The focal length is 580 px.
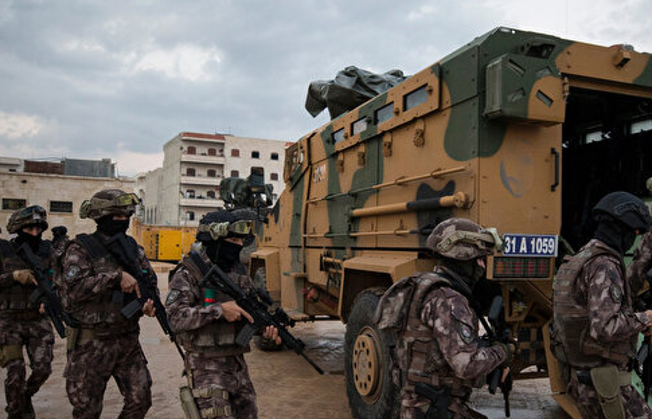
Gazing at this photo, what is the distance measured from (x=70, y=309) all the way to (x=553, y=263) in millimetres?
3193

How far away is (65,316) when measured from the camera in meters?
3.75

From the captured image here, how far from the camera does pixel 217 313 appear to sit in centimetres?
302

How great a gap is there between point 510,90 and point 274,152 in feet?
203

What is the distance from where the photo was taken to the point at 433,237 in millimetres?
2546

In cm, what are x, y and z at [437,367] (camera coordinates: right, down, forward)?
(47, 66, 234)

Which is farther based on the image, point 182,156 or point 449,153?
point 182,156

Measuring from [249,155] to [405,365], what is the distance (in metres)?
63.6

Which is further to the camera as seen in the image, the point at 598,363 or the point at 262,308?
the point at 262,308

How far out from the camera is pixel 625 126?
522cm

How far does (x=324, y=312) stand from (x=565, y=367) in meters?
4.57

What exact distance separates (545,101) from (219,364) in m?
2.73

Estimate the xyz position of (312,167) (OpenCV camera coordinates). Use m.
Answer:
(-0.14, -0.51, 7.51)

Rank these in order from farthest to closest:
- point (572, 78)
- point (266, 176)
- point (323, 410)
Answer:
point (266, 176), point (323, 410), point (572, 78)

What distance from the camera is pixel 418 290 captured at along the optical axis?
2.40 m

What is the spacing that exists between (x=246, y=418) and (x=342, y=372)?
390 centimetres

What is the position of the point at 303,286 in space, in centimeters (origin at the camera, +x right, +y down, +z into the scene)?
(-27, 101, 748)

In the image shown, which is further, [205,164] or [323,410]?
[205,164]

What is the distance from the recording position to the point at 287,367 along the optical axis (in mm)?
7416

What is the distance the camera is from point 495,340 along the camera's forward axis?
2.39 m

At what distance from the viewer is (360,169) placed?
5.97 meters

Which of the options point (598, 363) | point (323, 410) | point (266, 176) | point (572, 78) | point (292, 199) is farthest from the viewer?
point (266, 176)

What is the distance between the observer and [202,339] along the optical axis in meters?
3.10
